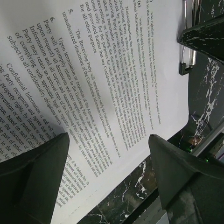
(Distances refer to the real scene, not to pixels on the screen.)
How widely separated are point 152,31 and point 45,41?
9.6cm

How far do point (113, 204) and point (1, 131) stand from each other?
20.7 cm

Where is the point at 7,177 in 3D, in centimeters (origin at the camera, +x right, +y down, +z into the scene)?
(-3.6, 2.3, 6.2)

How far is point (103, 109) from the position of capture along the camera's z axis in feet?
0.543

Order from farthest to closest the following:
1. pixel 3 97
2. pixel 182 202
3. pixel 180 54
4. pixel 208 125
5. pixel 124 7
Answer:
pixel 208 125, pixel 180 54, pixel 124 7, pixel 3 97, pixel 182 202

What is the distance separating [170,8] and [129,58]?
0.196ft

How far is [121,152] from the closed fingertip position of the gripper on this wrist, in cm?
7.1

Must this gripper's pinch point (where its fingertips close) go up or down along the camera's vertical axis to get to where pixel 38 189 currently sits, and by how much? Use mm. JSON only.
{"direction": "down", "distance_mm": 18}

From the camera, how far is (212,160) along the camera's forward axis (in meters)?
0.429

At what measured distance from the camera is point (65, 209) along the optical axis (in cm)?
19.3

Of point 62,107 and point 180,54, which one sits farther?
point 180,54

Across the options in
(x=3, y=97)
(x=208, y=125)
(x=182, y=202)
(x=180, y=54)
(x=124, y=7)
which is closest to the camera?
(x=182, y=202)

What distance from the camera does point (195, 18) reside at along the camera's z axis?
0.189 m

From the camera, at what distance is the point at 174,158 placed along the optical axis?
0.304 ft

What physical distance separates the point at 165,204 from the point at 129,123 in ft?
0.341

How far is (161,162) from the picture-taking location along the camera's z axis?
113mm

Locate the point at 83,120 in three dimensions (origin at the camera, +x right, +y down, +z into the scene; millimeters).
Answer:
(-24, 7, 156)

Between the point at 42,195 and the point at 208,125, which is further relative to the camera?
the point at 208,125

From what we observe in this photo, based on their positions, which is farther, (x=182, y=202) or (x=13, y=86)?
(x=13, y=86)

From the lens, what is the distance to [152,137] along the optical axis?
13.7 cm

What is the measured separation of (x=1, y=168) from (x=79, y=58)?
86mm

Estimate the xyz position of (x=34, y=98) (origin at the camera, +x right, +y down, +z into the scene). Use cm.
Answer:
(-5.2, -0.9, 12.0)

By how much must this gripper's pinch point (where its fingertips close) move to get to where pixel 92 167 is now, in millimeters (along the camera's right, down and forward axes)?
(-17, 38, 43)

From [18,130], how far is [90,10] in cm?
9.3

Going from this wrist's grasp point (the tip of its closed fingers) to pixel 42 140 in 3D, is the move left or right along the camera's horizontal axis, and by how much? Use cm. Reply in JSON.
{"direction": "left", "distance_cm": 5.0}

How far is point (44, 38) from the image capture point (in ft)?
0.356

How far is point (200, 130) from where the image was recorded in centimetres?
37.1
